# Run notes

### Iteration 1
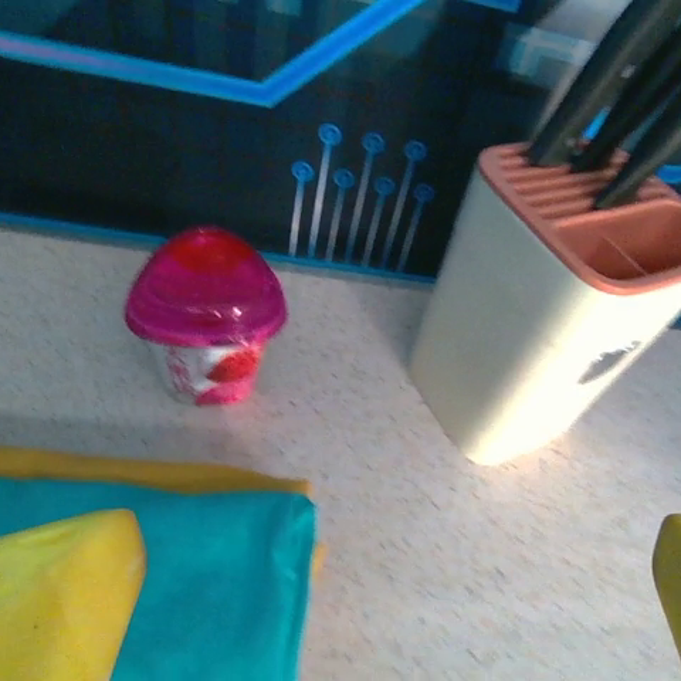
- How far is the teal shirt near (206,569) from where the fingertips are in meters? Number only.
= 0.192
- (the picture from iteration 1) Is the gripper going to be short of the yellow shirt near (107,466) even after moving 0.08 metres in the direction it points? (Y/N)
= Y

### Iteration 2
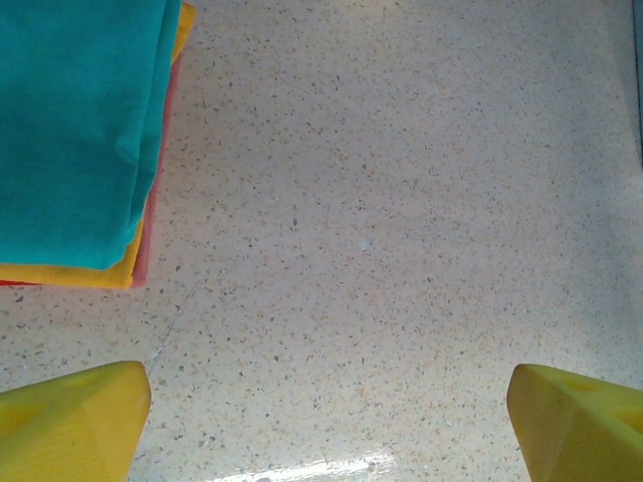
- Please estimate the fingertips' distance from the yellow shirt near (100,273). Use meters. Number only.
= 0.175
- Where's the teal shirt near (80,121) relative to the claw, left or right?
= left

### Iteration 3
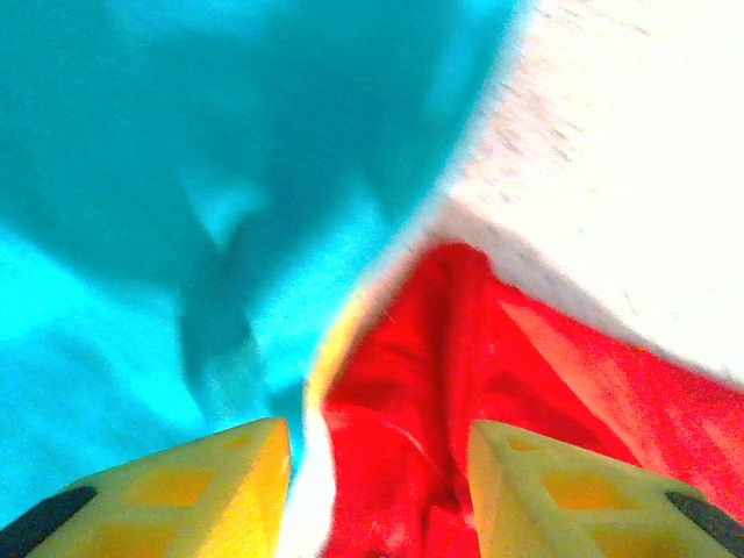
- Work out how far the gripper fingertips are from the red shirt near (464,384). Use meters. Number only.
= 0.073
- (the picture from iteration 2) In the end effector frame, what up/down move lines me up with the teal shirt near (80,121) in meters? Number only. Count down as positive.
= -0.038
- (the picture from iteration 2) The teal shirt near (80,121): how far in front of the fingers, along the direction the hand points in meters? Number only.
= 0.130
